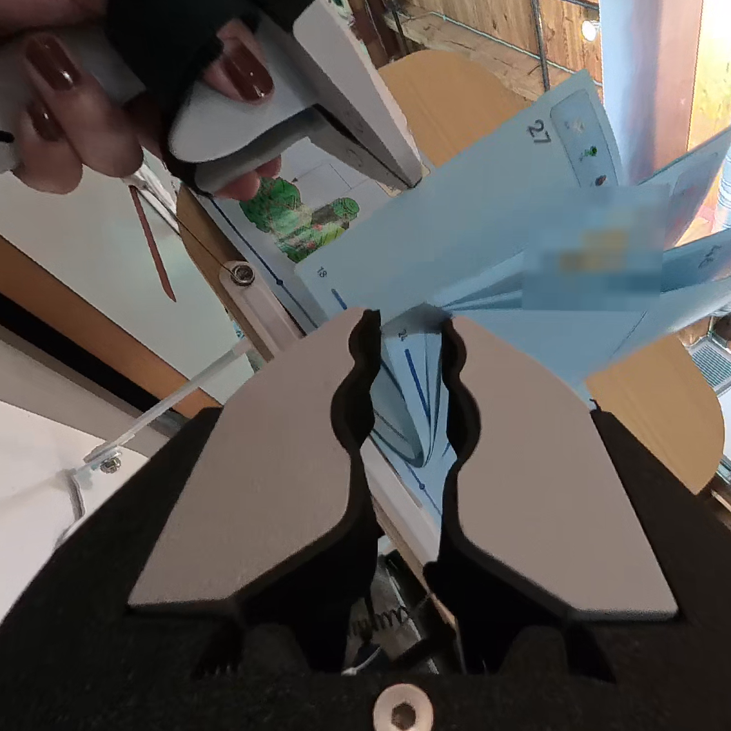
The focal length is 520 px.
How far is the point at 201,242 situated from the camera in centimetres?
28.6

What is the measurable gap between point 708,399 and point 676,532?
330 mm

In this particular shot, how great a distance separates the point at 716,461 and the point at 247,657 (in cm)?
37.1

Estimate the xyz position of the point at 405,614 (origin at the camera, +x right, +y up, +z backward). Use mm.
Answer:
(308, -1723, -3598)

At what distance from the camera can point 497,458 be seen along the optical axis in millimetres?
82

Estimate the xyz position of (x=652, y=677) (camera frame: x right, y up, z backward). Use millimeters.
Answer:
(31, -34, -54)

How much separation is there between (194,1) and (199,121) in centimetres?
2.8

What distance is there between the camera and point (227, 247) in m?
0.287

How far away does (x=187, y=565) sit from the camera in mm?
69

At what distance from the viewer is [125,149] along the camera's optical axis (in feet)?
0.569

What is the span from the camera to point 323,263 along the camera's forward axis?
167 millimetres

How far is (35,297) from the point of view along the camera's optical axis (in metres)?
0.376

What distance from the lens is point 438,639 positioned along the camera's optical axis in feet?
5.786

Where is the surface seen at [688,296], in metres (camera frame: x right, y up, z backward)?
(0.095, 0.020, -0.144)

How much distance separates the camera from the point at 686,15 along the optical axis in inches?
80.39
